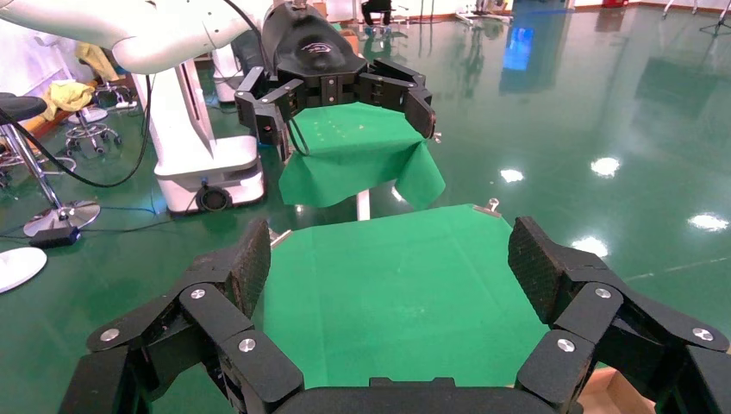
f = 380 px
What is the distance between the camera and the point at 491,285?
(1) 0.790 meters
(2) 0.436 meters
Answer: (1) 0.790 meters
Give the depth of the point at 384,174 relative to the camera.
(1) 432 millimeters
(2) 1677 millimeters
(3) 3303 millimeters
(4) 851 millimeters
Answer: (2) 1677 millimeters
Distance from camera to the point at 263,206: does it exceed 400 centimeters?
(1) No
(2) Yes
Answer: (1) No
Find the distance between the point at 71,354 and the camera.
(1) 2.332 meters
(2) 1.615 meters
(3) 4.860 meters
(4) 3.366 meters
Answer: (2) 1.615 meters
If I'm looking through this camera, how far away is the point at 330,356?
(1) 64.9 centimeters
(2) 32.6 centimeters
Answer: (1) 64.9 centimeters
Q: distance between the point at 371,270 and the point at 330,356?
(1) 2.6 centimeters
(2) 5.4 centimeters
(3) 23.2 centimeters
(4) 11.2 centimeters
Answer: (3) 23.2 centimeters
